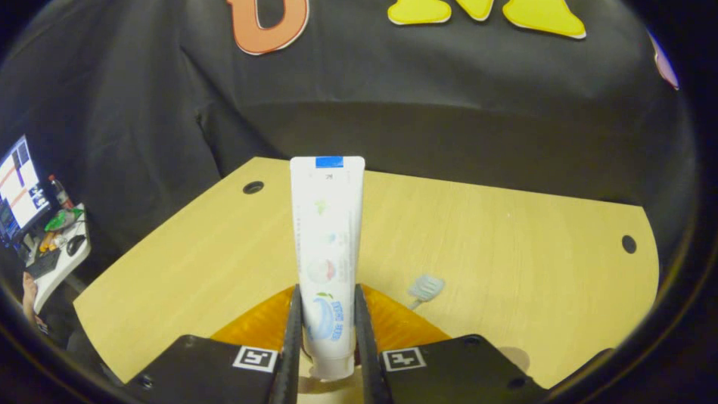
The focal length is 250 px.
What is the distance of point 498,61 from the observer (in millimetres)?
286

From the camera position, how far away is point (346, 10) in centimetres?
34.8

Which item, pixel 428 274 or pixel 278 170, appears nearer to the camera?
pixel 428 274

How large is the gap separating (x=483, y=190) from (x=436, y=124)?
0.576 feet

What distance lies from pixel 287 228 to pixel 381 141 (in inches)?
11.04

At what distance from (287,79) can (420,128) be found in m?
0.351

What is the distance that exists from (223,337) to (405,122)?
0.467m

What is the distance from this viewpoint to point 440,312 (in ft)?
0.815

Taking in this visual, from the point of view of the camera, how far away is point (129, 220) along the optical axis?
0.775 m

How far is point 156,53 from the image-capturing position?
0.497m

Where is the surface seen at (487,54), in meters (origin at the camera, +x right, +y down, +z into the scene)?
(0.225, -0.266, 0.290)

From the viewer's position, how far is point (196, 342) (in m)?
0.060

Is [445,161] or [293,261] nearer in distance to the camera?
[293,261]

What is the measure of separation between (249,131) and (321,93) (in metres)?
0.316

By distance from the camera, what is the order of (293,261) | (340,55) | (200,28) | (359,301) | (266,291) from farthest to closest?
(200,28)
(340,55)
(293,261)
(266,291)
(359,301)

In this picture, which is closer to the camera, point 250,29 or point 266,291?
point 266,291

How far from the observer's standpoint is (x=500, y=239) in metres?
0.332

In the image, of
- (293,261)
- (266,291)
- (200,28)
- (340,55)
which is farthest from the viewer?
(200,28)

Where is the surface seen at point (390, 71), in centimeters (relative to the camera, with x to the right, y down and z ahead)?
(6.7, -27.7, 39.7)

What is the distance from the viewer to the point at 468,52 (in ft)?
1.000

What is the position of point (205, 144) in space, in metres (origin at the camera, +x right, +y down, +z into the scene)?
(-0.528, -0.217, 0.698)

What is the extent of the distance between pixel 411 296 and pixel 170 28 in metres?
1.160

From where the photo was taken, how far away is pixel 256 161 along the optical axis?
2.192 ft
